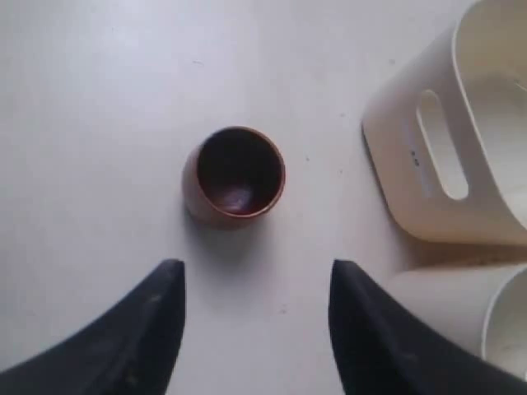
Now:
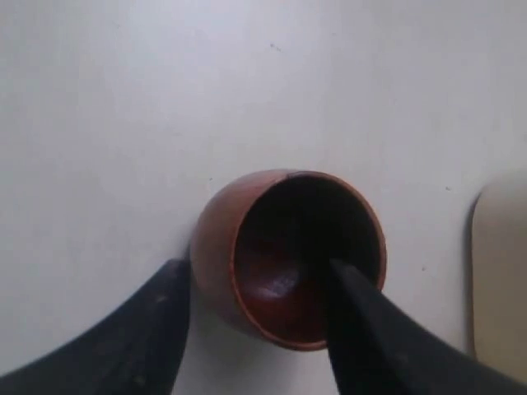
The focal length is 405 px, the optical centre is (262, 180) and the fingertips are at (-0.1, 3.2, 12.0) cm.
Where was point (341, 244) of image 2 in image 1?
[264, 165]
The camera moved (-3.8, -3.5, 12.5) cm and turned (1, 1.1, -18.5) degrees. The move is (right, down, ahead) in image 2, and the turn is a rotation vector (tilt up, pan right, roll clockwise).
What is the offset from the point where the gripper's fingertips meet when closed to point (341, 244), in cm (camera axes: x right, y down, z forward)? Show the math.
In image 1: (264, 165)
Lens distortion: small
Without the rotation = (264, 165) rotated by (-1, -1.1, 18.5) degrees = (260, 172)
Parallax in x = 260 − 341 = -81 px
Pixels from centre = 260 − 262 = -2 px
Depth = (focal length × move right − pixels from centre × move ahead) / parallax = (405 × (-3.8) − (-2) × 12.5) / (-81) = (-1539 − (-25)) / (-81) = -1514 / (-81) = 18.7 cm
Right of the camera = (x − centre x) × depth / focal length = (341 − 262) × 18.7 / 405 = 3.6 cm
Down from the camera = (y − centre y) × depth / focal length = (244 − 180) × 18.7 / 405 = 3.0 cm
Offset = (right, down, depth) − fingertips = (3.6, 3.0, 18.7) − (-0.1, 3.2, 12.0) = (3.7, -0.2, 6.7) cm
Would closing now pinch that exact spot? no
